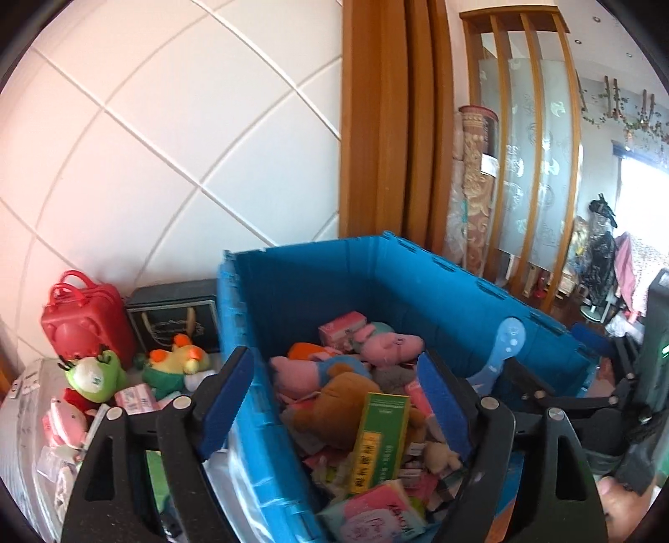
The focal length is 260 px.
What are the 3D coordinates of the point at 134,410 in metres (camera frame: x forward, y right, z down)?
(0.320, -0.363, 0.227)

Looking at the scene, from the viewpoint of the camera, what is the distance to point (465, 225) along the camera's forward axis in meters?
0.984

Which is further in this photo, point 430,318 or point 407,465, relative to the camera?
point 430,318

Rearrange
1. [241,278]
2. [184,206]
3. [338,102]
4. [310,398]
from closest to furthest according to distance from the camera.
[310,398], [241,278], [184,206], [338,102]

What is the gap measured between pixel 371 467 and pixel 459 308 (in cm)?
30.9

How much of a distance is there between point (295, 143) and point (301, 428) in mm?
710

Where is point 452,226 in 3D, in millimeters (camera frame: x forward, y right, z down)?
(955, 469, -238)

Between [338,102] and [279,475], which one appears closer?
[279,475]

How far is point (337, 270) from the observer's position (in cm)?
58.2

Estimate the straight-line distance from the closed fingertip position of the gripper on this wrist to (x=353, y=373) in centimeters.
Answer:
25.4

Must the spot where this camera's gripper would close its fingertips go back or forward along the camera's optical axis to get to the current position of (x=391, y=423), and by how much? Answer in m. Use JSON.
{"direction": "forward", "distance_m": 0.125}

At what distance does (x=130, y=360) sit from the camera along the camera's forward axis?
489 millimetres

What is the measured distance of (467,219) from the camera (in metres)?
0.985

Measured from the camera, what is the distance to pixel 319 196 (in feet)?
2.560

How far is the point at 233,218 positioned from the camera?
670 millimetres

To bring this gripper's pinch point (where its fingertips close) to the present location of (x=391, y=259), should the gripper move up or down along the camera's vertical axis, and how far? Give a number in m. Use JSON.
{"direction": "up", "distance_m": 0.093}

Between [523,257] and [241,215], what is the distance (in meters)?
1.240

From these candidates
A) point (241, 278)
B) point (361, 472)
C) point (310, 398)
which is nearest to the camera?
point (361, 472)

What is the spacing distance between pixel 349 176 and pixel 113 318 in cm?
72.8

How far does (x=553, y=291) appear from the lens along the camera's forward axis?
0.908m

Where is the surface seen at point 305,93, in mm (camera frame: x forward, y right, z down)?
(612, -92, -569)

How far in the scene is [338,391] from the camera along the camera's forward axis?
33.2cm

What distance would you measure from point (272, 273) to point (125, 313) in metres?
0.415

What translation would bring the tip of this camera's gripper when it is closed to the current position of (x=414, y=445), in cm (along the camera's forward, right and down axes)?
(14.7, 10.1, 17.2)

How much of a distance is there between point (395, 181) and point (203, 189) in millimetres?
558

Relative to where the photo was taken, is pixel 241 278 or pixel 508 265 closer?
pixel 241 278

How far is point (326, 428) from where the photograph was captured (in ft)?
0.985
